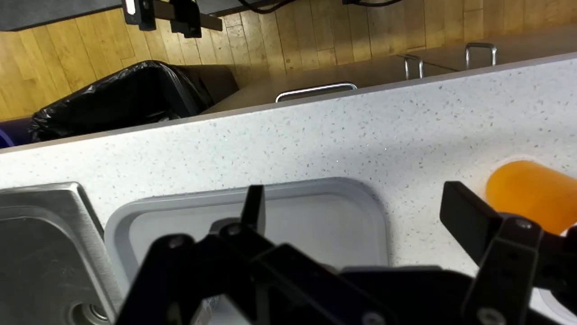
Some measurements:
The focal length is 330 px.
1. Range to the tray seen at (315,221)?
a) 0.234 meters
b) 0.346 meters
b
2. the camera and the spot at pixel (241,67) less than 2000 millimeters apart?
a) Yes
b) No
a
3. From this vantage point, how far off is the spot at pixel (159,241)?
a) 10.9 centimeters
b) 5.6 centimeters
a
